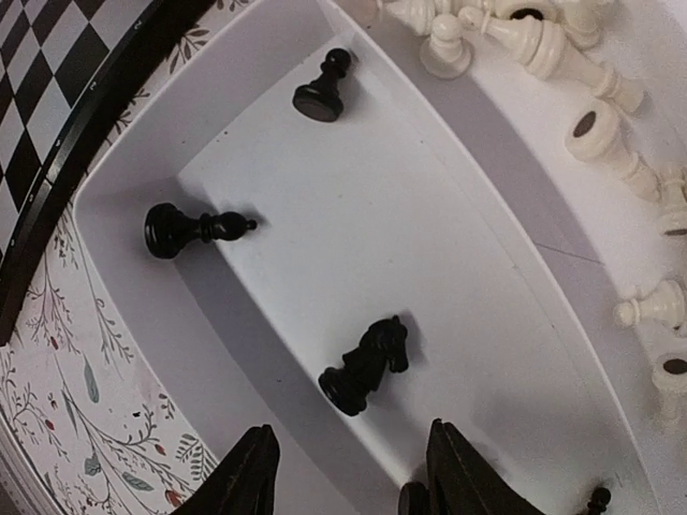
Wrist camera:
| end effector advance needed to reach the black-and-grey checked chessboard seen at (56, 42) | 0.095 m |
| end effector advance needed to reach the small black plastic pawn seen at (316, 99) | 0.048 m |
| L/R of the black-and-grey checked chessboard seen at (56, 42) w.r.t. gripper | left |
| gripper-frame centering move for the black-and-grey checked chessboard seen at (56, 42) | 0.147 m to the left / 0.132 m up |
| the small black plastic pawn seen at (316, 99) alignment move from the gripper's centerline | 0.010 m to the left / 0.086 m up |
